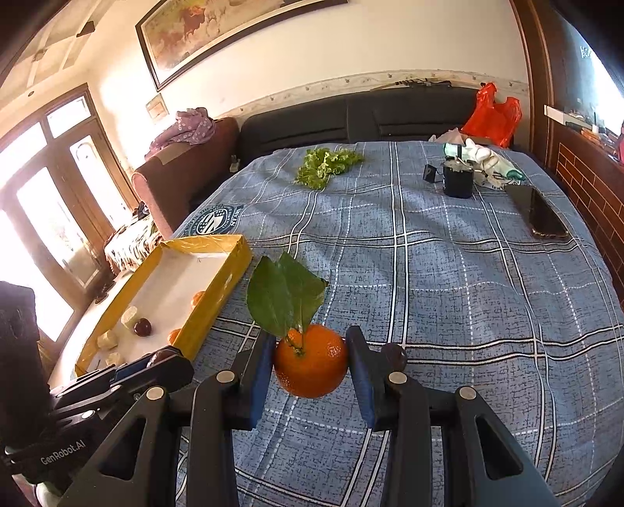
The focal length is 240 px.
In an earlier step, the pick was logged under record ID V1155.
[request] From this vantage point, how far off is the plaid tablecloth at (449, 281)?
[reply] roughly 22.9 cm
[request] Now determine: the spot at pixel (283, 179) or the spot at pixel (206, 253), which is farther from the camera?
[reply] the spot at pixel (283, 179)
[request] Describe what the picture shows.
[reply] A robot gripper holds an orange fruit with a green leaf above a table covered in blue plaid cloth, with a yellow-edged box, some leafy greens and other items on it, in a room with a sofa and glass-paned doors.
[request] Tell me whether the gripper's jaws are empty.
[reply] No, the jaws are holding a piece of fruit.
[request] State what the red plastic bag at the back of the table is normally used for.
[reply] It is normally used for carrying things such as shopping.
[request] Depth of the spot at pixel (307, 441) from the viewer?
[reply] roughly 16.0 cm
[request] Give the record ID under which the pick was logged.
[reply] Record ID V1155.
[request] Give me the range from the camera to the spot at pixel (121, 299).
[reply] roughly 33.2 cm
